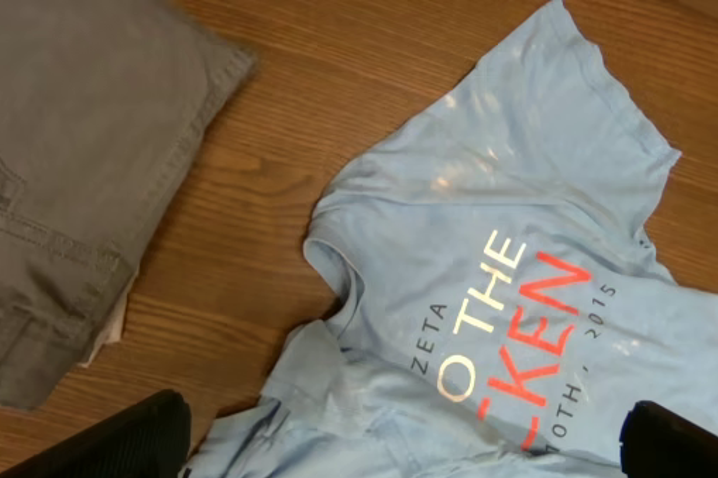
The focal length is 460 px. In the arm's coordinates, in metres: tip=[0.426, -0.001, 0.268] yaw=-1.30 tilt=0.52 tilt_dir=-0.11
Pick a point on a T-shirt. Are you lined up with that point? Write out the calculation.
T-shirt: pixel (518, 310)
Spot straight below the gripper: (336, 305)
Offset right in the image ≈ 0.151 m
Offset up in the image ≈ -0.005 m
Image right, in the arm's axes = (cos(yaw), sin(yaw)) = (cos(-1.30), sin(-1.30)) = (0.267, -0.964)
Image up, in the arm's axes = (-sin(yaw), cos(yaw)) = (0.964, 0.267)
Move = offset right · image right + offset up · image up = 0.151 · (0.267, -0.964) + (-0.005) · (0.964, 0.267) = (0.035, -0.147) m
Goal = tip + move = (0.426, -0.001) + (0.035, -0.147) = (0.461, -0.148) m
Length of the move = √(0.035² + (-0.147)²) = 0.151 m
Lined up (within 0.02 m)? 0.151 ≥ 0.02, so no
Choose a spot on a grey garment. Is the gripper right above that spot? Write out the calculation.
Grey garment: pixel (99, 79)
Spot straight below the gripper: (336, 305)
Offset right in the image ≈ -0.143 m
Offset up in the image ≈ 0.138 m
Image right, in the arm's axes = (cos(yaw), sin(yaw)) = (cos(-1.30), sin(-1.30)) = (0.267, -0.964)
Image up, in the arm's axes = (-sin(yaw), cos(yaw)) = (0.964, 0.267)
Move = offset right · image right + offset up · image up = -0.143 · (0.267, -0.964) + 0.138 · (0.964, 0.267) = (0.095, 0.175) m
Goal = tip + move = (0.426, -0.001) + (0.095, 0.175) = (0.521, 0.174) m
Length of the move = √(0.095² + 0.175²) = 0.199 m
Lined up (within 0.02 m)? 0.199 ≥ 0.02, so no
